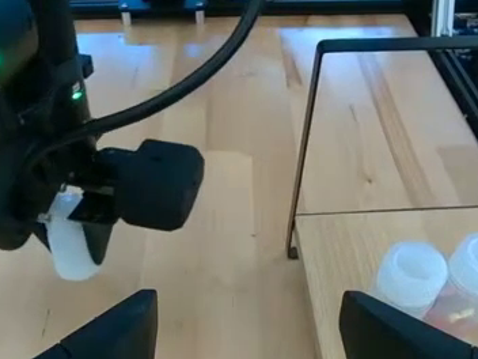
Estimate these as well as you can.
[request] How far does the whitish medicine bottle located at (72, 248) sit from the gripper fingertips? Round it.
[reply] 23 cm.
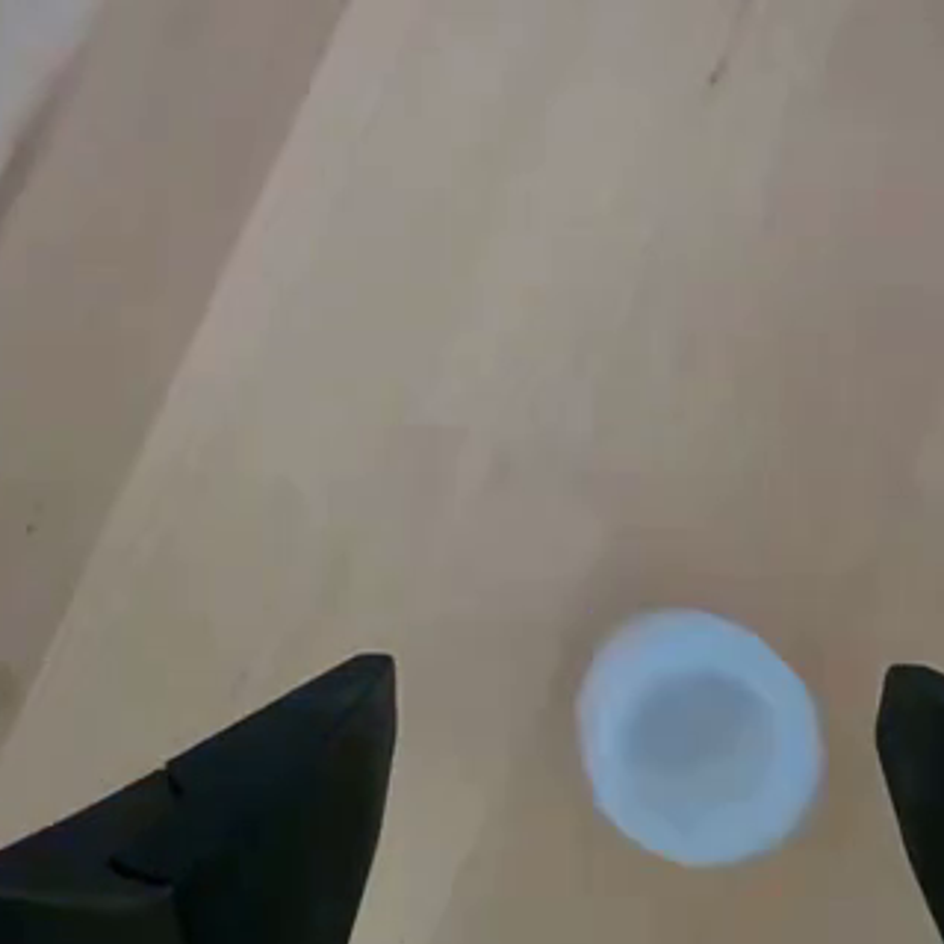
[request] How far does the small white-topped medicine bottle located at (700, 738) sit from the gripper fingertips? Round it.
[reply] 8 cm.
